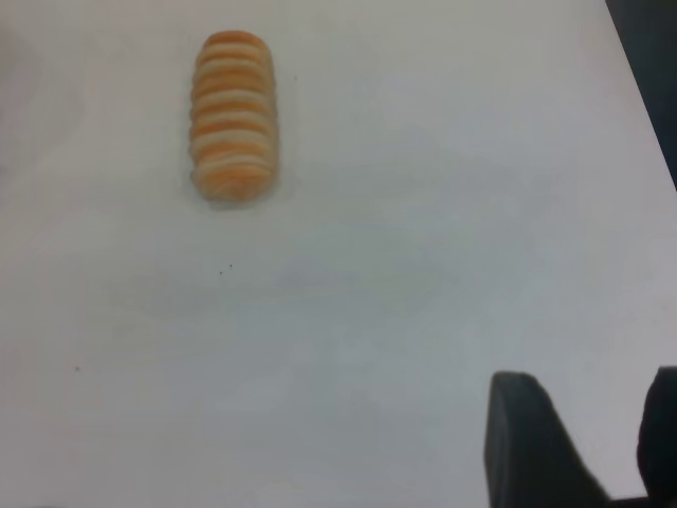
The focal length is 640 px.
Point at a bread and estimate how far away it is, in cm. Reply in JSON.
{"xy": [234, 113], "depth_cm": 46.7}
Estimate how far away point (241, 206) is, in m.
0.486
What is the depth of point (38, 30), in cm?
55.4
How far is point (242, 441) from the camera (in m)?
0.413
